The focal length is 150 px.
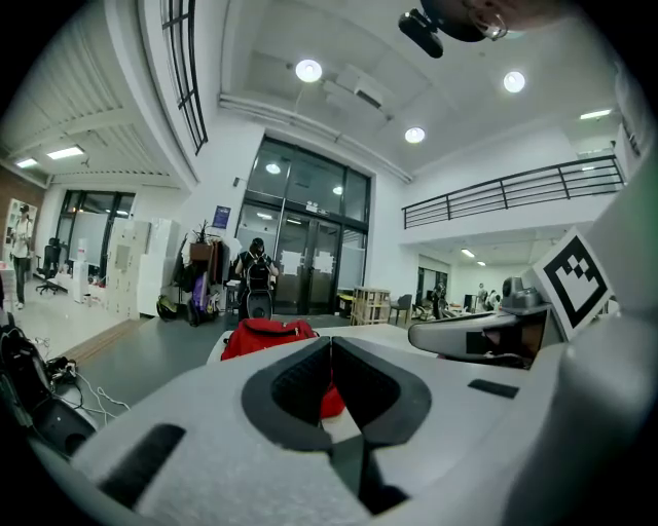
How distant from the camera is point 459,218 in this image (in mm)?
3197

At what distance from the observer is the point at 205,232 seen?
238.7cm

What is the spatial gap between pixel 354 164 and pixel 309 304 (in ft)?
13.800

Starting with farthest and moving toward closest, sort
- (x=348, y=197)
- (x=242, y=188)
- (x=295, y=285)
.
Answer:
1. (x=348, y=197)
2. (x=295, y=285)
3. (x=242, y=188)

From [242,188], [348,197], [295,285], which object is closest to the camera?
[242,188]

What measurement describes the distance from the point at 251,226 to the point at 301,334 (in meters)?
3.272

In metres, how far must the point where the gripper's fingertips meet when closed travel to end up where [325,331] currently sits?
0.854

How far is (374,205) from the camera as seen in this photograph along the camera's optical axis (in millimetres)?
4361

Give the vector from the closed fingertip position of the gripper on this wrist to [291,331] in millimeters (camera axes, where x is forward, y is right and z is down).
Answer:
(412, -140, 197)

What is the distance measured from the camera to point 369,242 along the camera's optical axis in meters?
4.382

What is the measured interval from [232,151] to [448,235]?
555.9cm

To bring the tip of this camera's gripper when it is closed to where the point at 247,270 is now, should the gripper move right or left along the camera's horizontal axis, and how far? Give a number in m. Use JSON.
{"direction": "left", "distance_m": 1.017}

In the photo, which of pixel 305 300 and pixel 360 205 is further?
pixel 360 205

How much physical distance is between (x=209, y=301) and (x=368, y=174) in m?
5.336

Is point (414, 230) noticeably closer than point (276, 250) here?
No

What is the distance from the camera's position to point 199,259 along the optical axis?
2.018 m

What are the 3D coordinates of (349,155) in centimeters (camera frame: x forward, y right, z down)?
(399.2, 60.7, -310.8)

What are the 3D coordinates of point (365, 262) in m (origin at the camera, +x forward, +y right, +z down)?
(4.448, 1.086, 0.019)

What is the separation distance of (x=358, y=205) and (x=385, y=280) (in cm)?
240.5

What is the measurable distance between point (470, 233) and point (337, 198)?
3.571 m

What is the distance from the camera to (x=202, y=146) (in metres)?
2.301

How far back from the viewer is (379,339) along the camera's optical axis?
804mm

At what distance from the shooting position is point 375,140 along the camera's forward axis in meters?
3.764

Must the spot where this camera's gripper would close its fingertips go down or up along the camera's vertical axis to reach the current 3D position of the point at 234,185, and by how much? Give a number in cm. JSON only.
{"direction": "up", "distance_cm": 161.6}

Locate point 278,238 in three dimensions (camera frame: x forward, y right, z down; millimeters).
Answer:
(3397, -1134, -522)

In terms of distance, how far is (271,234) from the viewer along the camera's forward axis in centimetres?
337.6

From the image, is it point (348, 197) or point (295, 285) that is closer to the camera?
point (295, 285)
